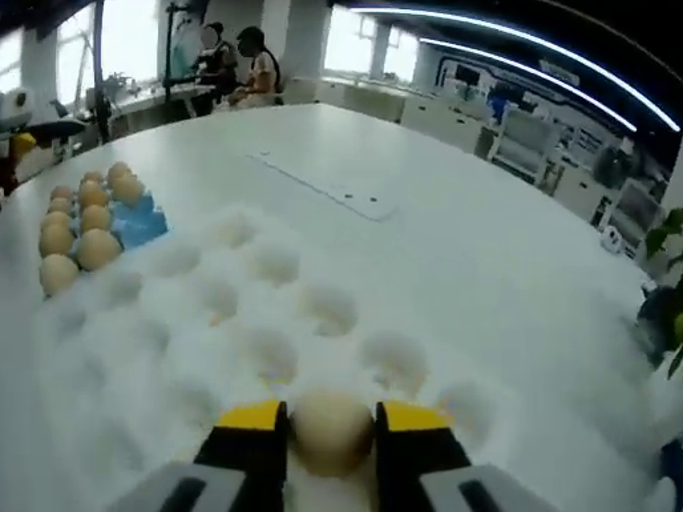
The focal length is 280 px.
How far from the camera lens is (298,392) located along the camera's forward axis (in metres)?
0.121

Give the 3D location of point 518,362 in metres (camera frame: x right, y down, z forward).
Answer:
(0.149, 0.086, 0.186)

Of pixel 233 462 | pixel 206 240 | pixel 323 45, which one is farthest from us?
pixel 323 45

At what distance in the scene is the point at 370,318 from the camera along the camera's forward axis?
0.552ft

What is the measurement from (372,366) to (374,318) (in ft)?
0.112

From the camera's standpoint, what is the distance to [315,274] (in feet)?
0.631

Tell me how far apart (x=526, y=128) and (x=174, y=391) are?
240.8 cm

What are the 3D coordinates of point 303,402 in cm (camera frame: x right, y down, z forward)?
(-1.5, 5.9, 10.1)

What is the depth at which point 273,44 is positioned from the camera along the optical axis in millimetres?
3155

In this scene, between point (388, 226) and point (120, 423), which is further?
point (388, 226)

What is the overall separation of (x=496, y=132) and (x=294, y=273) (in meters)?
2.394

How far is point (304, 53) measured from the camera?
11.219 feet

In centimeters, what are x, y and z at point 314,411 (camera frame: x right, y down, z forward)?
(-1.0, 5.9, 9.4)

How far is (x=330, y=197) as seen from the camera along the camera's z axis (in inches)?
13.77

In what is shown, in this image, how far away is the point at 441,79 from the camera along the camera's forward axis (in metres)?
5.845

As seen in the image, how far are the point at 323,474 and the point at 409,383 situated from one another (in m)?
0.069

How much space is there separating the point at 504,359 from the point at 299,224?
9.31 inches

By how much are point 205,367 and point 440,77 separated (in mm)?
7896

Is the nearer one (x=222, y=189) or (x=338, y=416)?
(x=338, y=416)

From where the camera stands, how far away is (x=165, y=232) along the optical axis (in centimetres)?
22.2

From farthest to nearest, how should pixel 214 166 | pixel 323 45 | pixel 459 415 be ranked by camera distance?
pixel 323 45 → pixel 214 166 → pixel 459 415

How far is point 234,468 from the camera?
5.4 cm

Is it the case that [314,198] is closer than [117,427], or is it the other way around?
[117,427]
